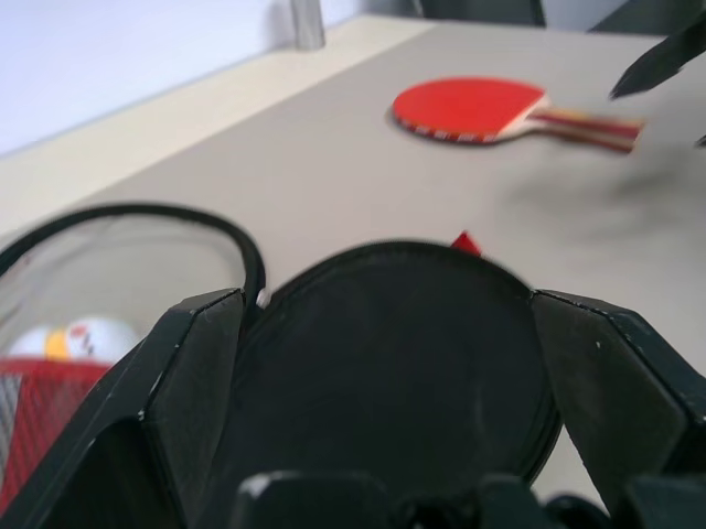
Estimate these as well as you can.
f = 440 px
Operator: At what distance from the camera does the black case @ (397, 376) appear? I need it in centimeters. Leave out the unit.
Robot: 23.3
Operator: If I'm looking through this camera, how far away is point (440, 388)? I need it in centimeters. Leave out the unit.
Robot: 22.6
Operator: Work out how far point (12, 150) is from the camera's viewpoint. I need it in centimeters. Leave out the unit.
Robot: 52.8
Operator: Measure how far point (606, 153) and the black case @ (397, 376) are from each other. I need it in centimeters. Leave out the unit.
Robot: 30.1
